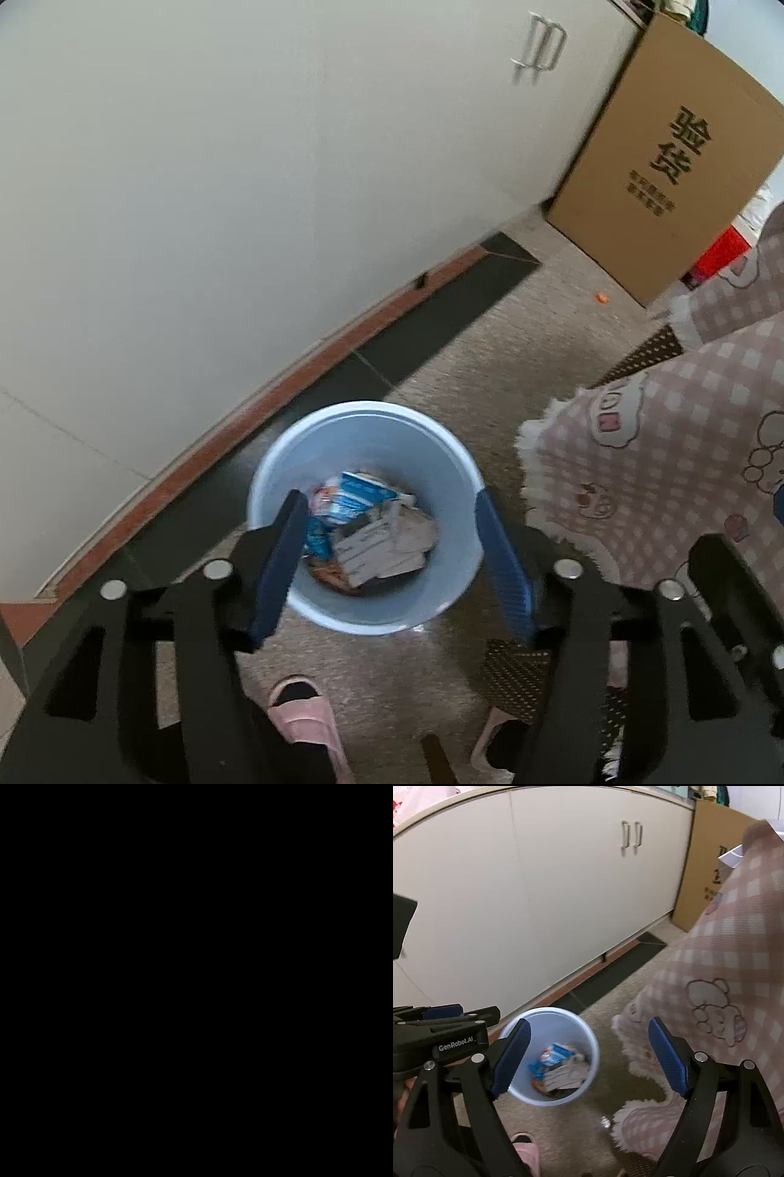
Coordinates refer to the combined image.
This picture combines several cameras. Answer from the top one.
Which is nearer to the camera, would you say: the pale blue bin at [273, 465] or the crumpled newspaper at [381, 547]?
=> the pale blue bin
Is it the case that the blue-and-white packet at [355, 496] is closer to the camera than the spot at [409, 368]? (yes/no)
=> yes
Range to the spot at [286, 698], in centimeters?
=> 42.2 cm
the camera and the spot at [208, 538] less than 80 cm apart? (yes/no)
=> yes
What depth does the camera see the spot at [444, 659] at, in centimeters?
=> 51.7 cm
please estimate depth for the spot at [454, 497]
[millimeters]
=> 435 mm
